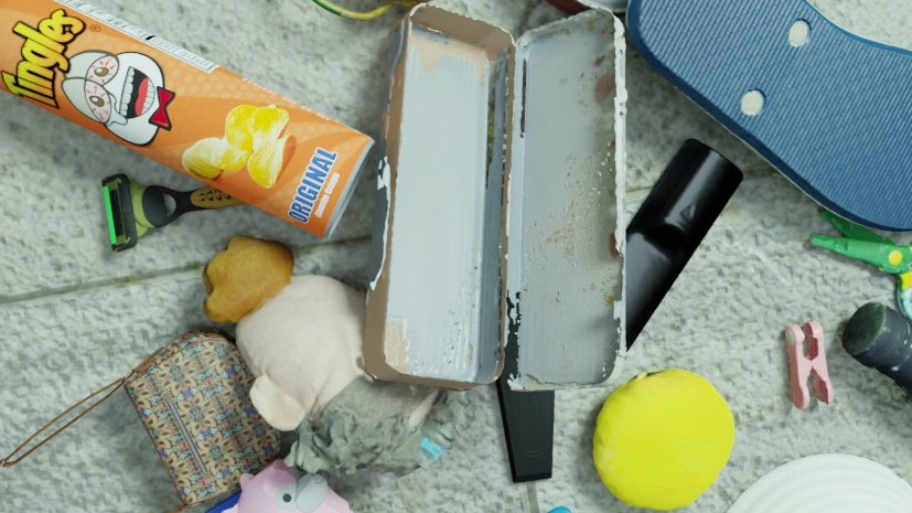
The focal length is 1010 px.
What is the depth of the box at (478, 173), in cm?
55.3
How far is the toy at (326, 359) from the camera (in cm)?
57.7
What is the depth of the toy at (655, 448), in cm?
64.3
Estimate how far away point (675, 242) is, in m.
0.635
